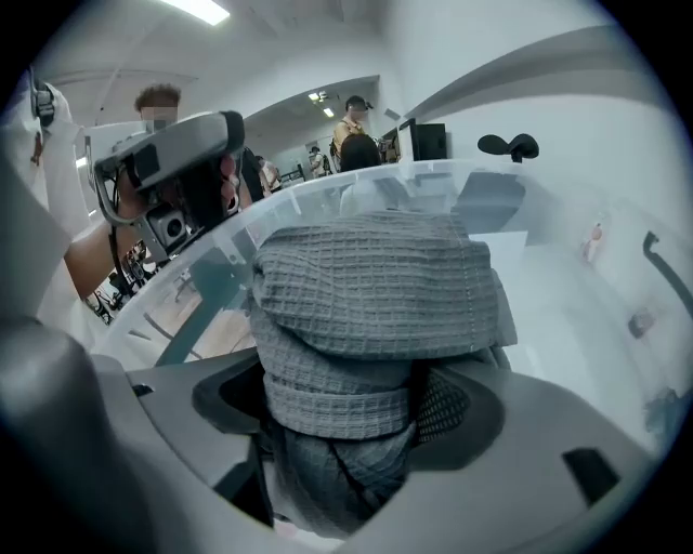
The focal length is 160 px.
> Estimate the distance from the camera to the cloth at pixel (373,314).
about 0.06 m
> What distance separates the point at (382,196) from the camera?
about 0.22 m
> Depth reading at the point at (261,140)?
about 3.45 m
> How far do you reckon the cloth at pixel (373,314) is from the point at (256,139)?
about 5.42 m
> Assess if the point at (256,139) is at a larger distance from the camera than the point at (327,343).
yes
